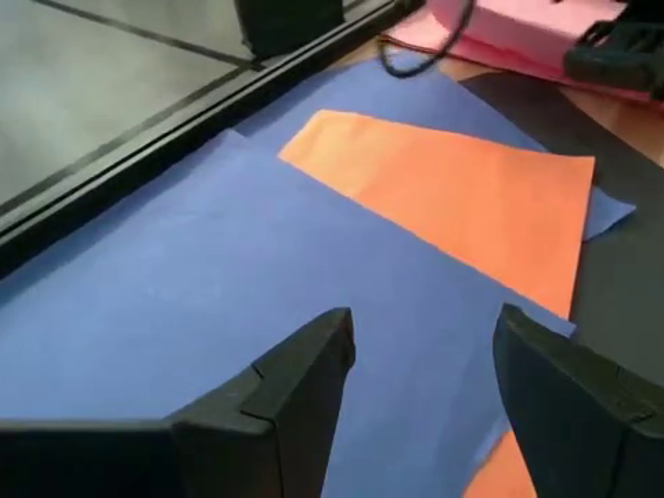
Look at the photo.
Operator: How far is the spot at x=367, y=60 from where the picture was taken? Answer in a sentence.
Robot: The distance between the lens and the spot at x=367, y=60 is 19 in.
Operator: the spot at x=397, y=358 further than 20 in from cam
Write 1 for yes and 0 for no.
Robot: 0
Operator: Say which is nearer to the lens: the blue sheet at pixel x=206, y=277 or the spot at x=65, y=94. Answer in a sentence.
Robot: Of the blue sheet at pixel x=206, y=277 and the spot at x=65, y=94, nearest the camera position is the blue sheet at pixel x=206, y=277.
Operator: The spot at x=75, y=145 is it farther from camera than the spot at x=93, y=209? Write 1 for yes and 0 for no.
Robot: 1
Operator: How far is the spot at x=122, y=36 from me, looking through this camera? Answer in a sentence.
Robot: The distance between the camera and the spot at x=122, y=36 comes out to 102 in.
